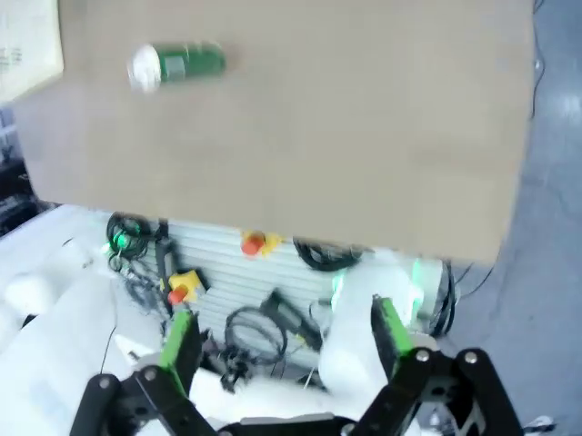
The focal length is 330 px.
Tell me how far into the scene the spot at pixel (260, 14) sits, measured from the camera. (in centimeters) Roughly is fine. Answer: 36cm from the camera.
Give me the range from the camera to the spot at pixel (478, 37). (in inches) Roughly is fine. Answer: About 11in.
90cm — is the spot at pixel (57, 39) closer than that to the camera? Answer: yes
